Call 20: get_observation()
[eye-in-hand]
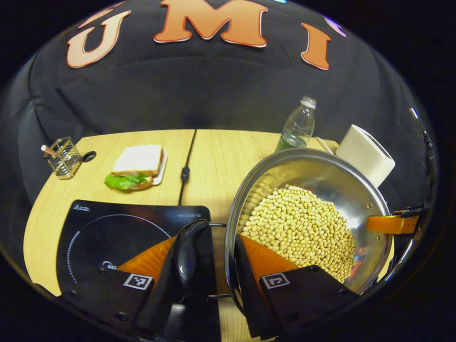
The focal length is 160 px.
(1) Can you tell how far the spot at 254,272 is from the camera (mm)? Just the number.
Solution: 76
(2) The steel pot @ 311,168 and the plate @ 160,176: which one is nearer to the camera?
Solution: steel pot
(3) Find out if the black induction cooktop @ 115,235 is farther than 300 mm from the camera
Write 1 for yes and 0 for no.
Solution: 0
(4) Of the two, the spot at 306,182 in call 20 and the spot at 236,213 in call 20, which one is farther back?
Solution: spot at 306,182 in call 20
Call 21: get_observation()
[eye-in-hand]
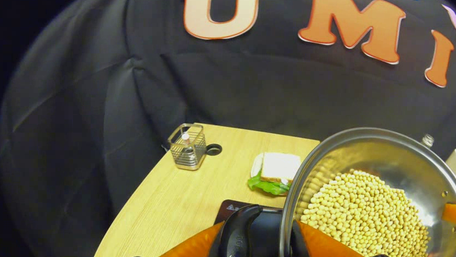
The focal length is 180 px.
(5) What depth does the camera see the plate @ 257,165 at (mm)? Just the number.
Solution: 415
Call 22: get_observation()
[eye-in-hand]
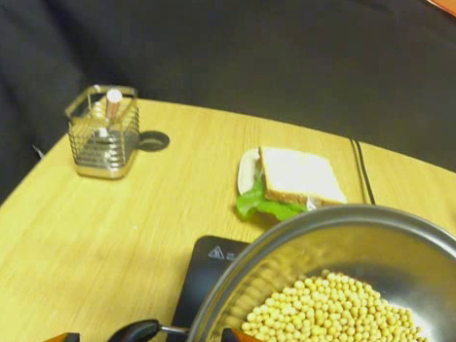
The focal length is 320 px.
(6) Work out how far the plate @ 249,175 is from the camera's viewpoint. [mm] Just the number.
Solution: 414
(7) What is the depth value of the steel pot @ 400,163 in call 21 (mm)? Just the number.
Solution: 151
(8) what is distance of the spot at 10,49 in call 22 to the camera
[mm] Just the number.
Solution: 529
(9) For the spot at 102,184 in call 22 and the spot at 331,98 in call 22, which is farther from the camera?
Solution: spot at 331,98 in call 22
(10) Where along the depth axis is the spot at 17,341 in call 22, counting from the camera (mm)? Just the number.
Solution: 184
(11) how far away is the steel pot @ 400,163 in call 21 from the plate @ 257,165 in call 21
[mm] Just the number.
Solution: 317
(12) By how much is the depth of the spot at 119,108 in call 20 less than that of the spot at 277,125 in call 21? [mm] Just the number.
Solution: 253
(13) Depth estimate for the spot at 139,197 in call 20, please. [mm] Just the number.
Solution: 223
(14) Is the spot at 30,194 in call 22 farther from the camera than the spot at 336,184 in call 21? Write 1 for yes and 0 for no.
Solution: 1
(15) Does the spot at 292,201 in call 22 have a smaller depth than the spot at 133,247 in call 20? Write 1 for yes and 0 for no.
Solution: 0
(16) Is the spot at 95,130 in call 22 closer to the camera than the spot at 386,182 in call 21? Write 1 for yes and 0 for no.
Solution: 0
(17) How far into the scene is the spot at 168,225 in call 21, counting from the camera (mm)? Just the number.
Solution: 292
